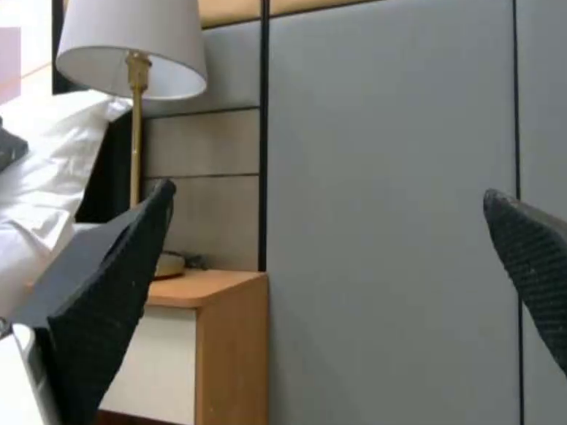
From where the picture was taken, the spot at pixel x=24, y=43 is about 1.069 m away.
Checking the spot at pixel x=118, y=94 against the spot at pixel x=547, y=75, the farther from the camera turns out to be the spot at pixel x=118, y=94.
The straight-line distance between the spot at pixel x=368, y=301 and the spot at pixel x=547, y=75 is 0.509 m.
Measured in 3D, the distance from the spot at pixel x=118, y=94 to the spot at pixel x=24, y=43 is 0.410 m.
The depth of the spot at pixel x=364, y=178 is 0.820 m.
Along the camera's viewing axis, the spot at pixel x=368, y=301 is 0.819 m out.
The actual distance between the spot at pixel x=373, y=54 and the spot at pixel x=269, y=293 is close to 0.495 m.
